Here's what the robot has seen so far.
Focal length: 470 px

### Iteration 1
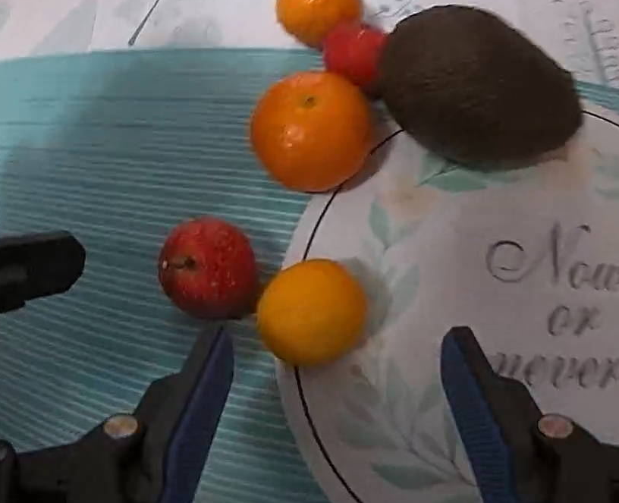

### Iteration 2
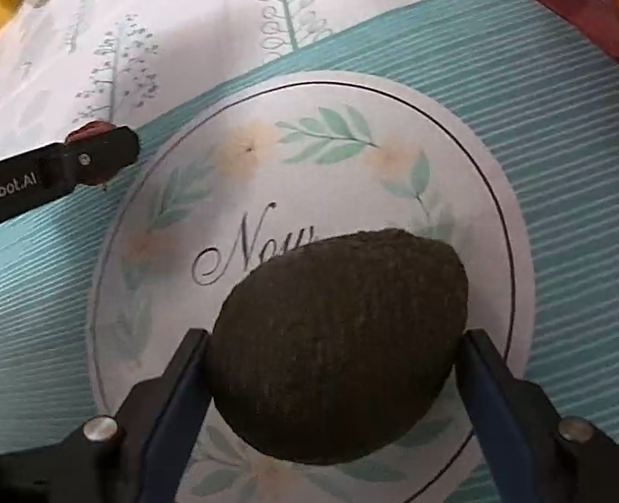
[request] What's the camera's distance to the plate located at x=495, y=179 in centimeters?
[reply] Roughly 15.5 cm
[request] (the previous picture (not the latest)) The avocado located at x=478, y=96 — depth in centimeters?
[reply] Roughly 13.8 cm
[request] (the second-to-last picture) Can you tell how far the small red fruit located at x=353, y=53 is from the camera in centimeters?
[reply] Roughly 17.1 cm
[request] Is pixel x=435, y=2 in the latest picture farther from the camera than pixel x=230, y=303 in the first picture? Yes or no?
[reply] Yes
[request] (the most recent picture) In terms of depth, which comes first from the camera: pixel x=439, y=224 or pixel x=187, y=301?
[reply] Pixel x=439, y=224
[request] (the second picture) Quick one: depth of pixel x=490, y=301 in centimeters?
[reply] Roughly 14.4 cm
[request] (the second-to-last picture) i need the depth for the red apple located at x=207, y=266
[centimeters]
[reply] Roughly 14.6 cm
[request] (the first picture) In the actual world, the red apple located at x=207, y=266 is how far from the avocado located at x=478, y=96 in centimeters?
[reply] Roughly 10.4 cm
